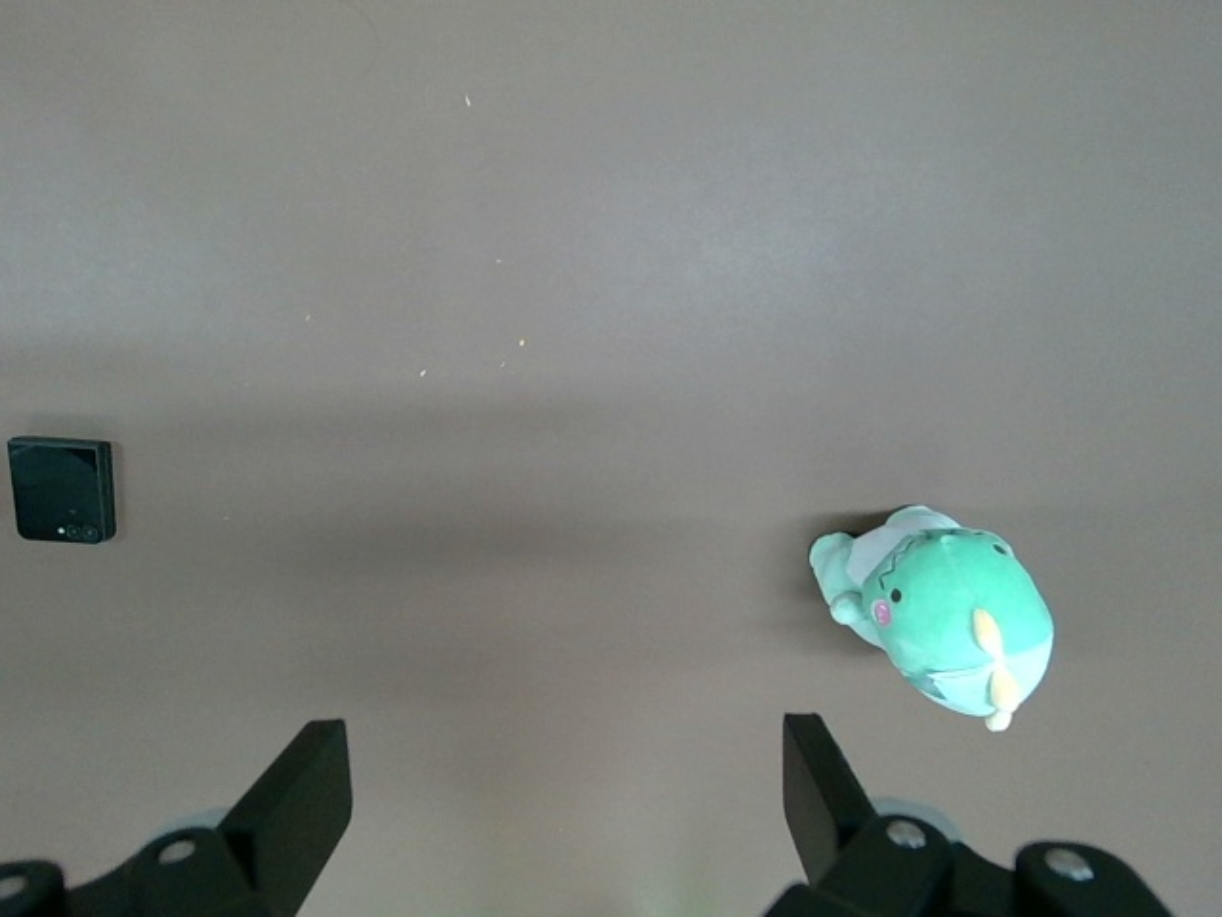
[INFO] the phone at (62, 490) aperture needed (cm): 7.8
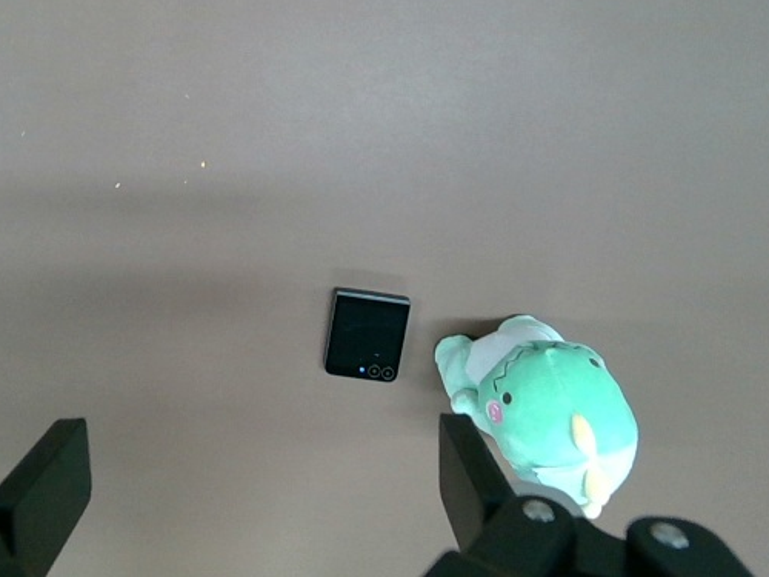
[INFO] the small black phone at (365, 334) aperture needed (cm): 7.1
